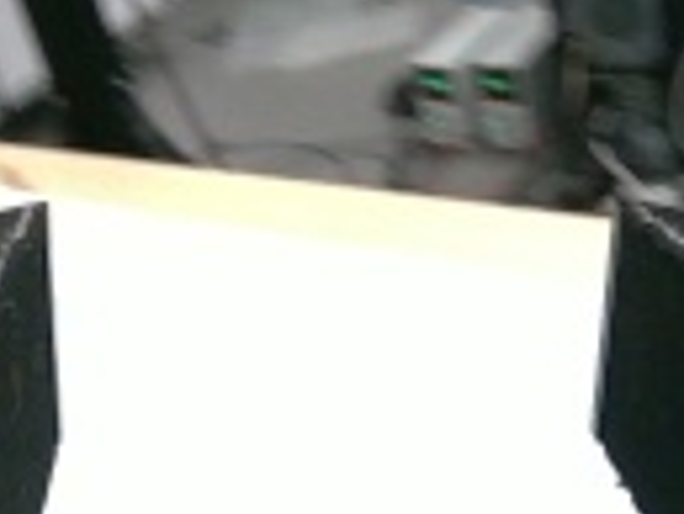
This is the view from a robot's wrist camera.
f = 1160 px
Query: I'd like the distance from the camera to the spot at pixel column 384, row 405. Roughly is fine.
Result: 433 mm
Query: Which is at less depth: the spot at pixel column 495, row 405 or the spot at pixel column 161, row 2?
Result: the spot at pixel column 495, row 405
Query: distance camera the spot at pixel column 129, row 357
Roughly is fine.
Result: 494 mm
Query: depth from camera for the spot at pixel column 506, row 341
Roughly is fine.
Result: 449 mm
